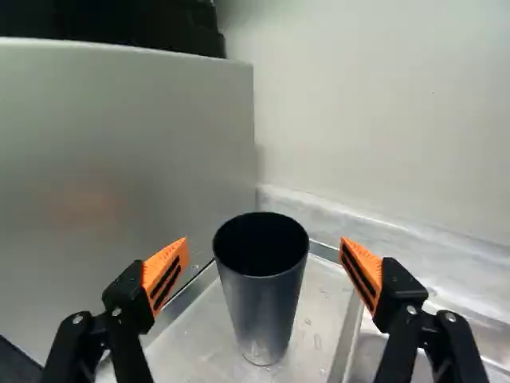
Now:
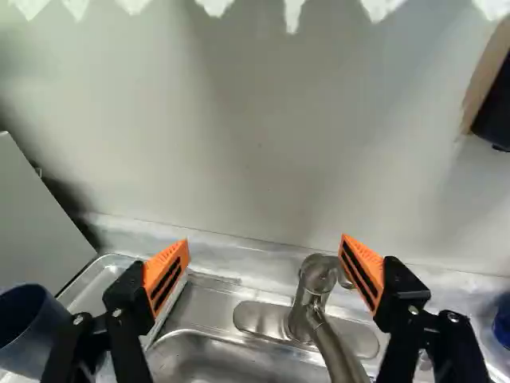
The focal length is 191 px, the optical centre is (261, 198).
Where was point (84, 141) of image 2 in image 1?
[298, 95]
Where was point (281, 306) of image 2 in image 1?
out of view
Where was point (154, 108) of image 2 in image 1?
[426, 47]
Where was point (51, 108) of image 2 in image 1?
[281, 58]
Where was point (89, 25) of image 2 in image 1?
out of view
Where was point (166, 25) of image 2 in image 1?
out of view
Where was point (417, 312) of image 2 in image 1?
on the gripper
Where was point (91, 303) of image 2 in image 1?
hidden
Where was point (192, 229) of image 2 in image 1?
[377, 211]
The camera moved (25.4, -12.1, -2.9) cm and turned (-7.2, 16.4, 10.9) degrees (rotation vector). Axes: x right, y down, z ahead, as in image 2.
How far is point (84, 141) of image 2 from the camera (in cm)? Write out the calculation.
Match in image 1: (298, 95)
Lens distortion: small
Corrected for the turn = (298, 95) rotated by (7.2, -16.4, -10.9) degrees = (220, 61)
Parallax in x = 220 − 84 = 136 px
Pixels from centre = 220 − 261 = -41 px
Depth = (focal length × move right − pixels from centre × move ahead) / parallax = (191 × 25.4 − (-41) × (-2.9)) / 136 = (4851.4 − 118.9) / 136 = 4732.5 / 136 = 34.8 cm
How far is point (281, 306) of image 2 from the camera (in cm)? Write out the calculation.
Match in image 1: out of view, so can't triangulate
Depth by eye ≈ 37.4 cm
